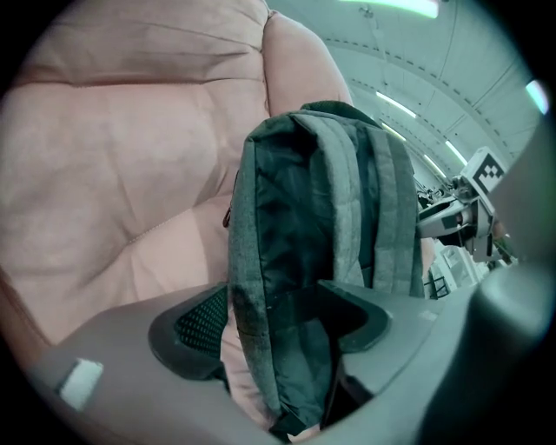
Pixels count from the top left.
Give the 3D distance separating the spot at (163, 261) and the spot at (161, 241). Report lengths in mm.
18 millimeters.

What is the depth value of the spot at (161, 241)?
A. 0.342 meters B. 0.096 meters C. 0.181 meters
B.

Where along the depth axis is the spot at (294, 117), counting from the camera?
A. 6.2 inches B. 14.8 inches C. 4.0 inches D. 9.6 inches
C.

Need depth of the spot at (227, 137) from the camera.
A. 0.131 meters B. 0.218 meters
A.

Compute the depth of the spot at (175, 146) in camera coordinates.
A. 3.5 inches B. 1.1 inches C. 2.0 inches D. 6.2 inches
A.

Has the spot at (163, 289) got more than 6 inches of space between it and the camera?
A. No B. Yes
A.

